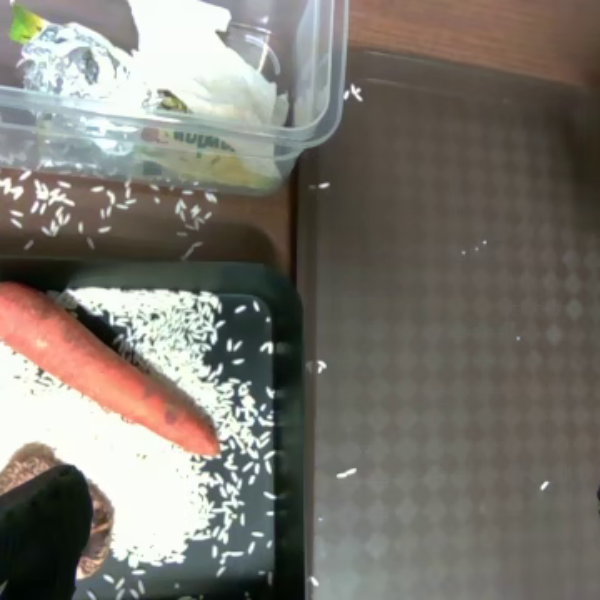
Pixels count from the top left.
* **sideways move to the orange carrot near column 45, row 334:** 14.2 cm to the left
* **the orange carrot near column 45, row 334 ahead of fingertips along the approach axis:** 15.0 cm
